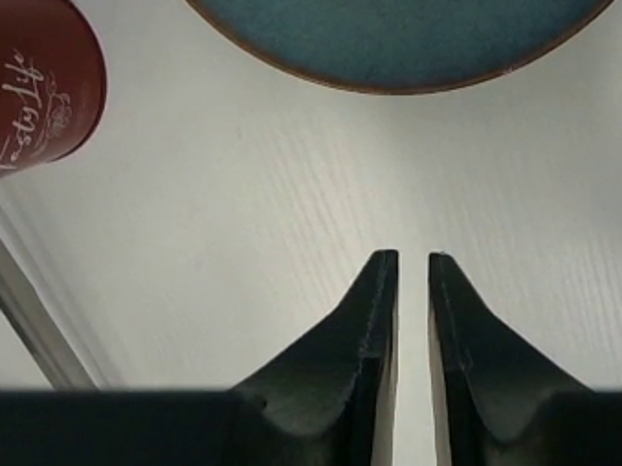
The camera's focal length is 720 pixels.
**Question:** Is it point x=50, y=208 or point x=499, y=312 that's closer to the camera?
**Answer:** point x=499, y=312

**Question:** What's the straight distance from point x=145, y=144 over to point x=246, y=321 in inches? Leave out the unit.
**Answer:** 3.7

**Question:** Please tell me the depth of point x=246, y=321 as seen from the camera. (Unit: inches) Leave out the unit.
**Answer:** 13.9

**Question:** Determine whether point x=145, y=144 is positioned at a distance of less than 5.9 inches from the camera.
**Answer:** No

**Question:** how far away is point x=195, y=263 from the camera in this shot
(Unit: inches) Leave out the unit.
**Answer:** 13.8

